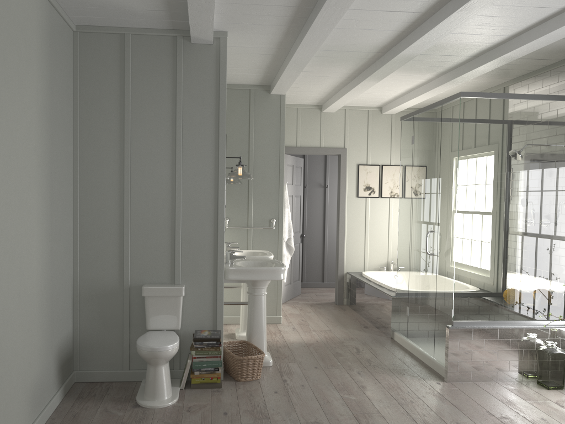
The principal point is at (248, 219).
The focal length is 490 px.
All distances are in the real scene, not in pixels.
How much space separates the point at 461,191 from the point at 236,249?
228 cm

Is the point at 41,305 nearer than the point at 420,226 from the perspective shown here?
Yes

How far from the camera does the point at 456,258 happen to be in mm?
3986

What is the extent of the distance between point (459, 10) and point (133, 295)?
3.07 m

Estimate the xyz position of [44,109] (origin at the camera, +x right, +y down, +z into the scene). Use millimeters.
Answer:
(-1298, -701, 3106)

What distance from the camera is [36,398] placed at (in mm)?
3018

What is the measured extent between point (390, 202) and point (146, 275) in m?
4.16

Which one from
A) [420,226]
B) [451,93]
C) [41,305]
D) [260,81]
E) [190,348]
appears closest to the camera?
[41,305]

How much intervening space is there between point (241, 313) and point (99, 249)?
1.87m

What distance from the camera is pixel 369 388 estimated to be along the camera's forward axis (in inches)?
151

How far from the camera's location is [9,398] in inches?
103

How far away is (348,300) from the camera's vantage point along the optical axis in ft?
22.3

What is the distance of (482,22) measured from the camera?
355 cm

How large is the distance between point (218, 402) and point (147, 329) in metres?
0.78

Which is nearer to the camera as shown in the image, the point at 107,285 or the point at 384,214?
the point at 107,285

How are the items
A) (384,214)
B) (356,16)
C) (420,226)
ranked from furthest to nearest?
(384,214), (420,226), (356,16)

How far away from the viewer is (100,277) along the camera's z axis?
3848 millimetres

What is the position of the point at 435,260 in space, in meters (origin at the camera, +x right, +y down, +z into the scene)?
(1.66, 0.36, 4.33)

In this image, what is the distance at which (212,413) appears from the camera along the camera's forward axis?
334cm

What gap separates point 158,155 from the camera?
12.6 ft

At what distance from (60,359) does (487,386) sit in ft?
10.9

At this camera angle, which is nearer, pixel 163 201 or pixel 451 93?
pixel 163 201

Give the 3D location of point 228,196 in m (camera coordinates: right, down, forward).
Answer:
(-0.23, -0.27, 5.66)
